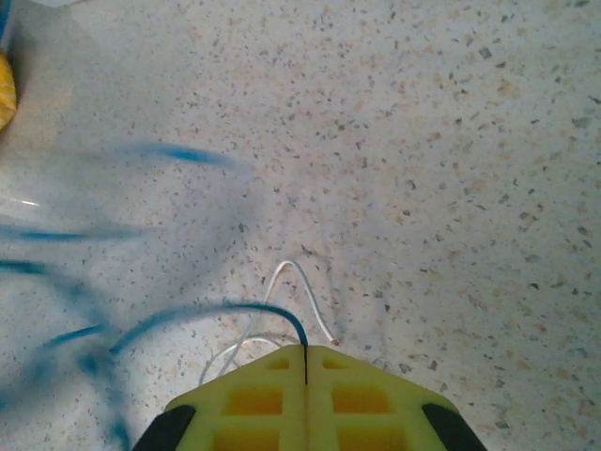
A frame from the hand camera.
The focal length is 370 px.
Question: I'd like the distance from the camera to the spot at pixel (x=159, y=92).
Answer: 24.3 cm

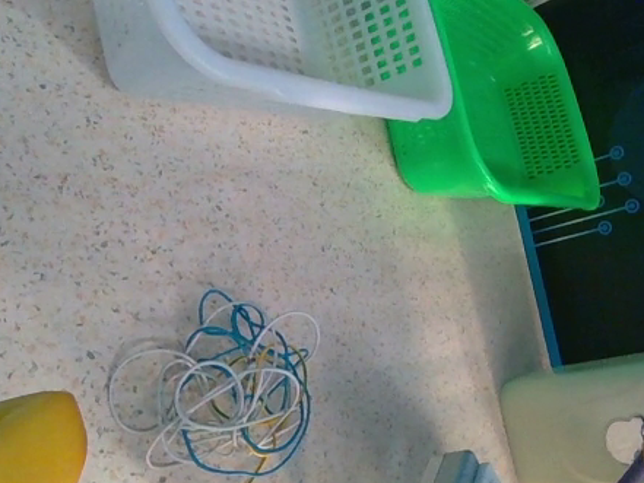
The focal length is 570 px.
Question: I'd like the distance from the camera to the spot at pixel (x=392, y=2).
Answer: 44.2 cm

